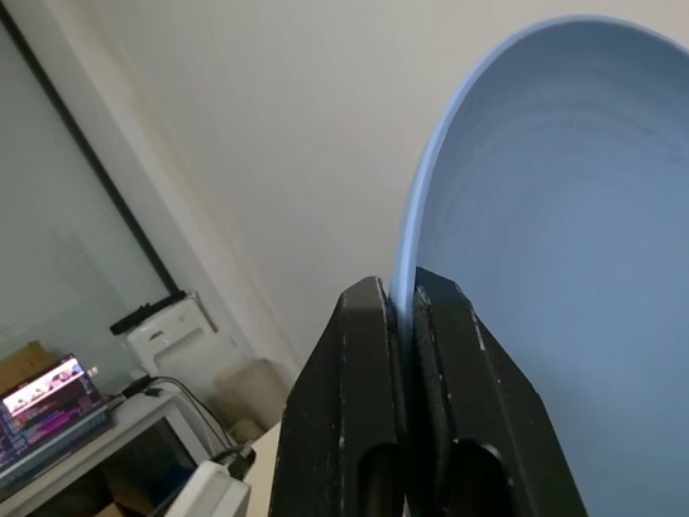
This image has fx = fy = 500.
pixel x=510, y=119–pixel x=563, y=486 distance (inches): 3.9
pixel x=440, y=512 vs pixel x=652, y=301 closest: pixel x=440, y=512
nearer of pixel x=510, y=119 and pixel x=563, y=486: pixel x=563, y=486
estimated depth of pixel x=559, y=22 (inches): 5.0
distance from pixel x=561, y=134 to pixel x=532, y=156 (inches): 0.5
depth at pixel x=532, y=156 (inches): 5.4
